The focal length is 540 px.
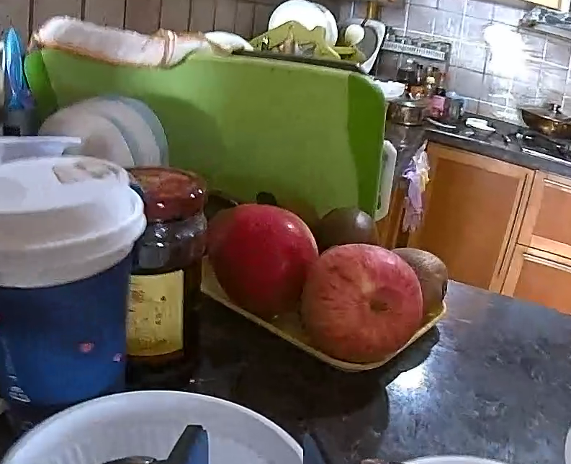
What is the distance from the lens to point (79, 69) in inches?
21.25

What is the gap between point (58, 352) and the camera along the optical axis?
0.204m

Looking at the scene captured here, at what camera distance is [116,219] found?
207 millimetres

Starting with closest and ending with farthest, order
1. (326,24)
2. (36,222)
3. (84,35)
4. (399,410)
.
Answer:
(36,222), (399,410), (84,35), (326,24)

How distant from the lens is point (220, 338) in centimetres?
37.7

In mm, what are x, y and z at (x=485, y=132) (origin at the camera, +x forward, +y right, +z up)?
(2391, 937, 485)

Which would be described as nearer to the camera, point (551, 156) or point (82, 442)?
point (82, 442)

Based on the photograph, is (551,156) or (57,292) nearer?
(57,292)

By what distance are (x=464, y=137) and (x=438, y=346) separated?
79.72 inches

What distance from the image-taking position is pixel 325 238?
46.0cm

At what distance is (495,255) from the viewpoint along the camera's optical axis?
2354 millimetres

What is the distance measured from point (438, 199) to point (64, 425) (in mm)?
2313

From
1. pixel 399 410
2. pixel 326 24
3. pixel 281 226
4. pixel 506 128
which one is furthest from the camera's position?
pixel 506 128

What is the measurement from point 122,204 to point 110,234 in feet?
0.054

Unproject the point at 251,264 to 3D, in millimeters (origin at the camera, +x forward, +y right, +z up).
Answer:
(371, -23, -22)

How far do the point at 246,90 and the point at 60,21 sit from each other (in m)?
0.258

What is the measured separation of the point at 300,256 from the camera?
0.371 metres

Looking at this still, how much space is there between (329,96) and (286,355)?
0.232m

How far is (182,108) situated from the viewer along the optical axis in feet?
1.717

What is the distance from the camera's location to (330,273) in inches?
13.38

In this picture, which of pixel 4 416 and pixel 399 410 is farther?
pixel 399 410

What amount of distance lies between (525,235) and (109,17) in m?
1.946

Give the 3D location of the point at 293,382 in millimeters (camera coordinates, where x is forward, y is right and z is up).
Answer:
(339, 5, -97)
